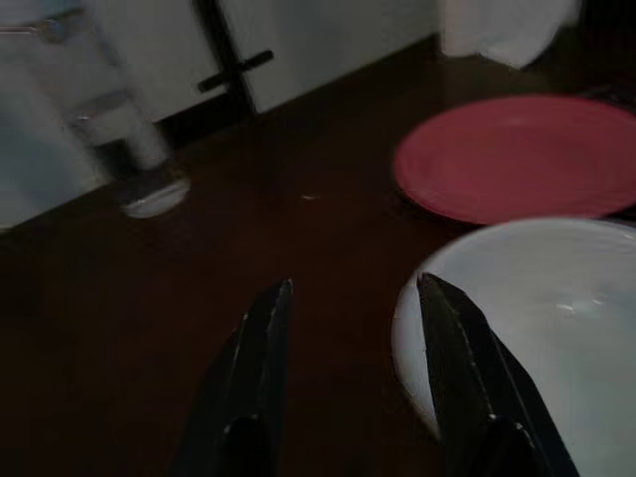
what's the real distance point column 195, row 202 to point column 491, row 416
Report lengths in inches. ~16.9 inches
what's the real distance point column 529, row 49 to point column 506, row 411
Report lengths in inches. ~23.0 inches
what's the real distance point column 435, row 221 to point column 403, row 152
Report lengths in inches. ~4.1 inches
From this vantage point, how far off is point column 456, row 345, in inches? ~3.1 inches
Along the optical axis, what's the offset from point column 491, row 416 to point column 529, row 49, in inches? ~18.1 inches
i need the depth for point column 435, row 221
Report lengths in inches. ~13.0 inches
